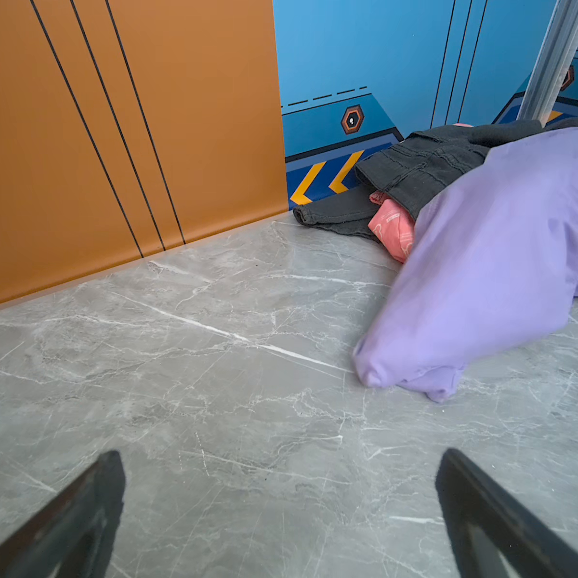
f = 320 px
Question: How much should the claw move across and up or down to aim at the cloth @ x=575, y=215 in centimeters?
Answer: 28.9 cm right, 0.1 cm up.

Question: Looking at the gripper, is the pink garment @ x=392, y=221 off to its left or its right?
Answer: Right.

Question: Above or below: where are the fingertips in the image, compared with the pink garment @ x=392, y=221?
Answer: Below.

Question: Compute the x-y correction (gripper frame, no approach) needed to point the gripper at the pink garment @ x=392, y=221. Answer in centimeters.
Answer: 15.0 cm right, 3.8 cm down.

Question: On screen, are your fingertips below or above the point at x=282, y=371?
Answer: Below.

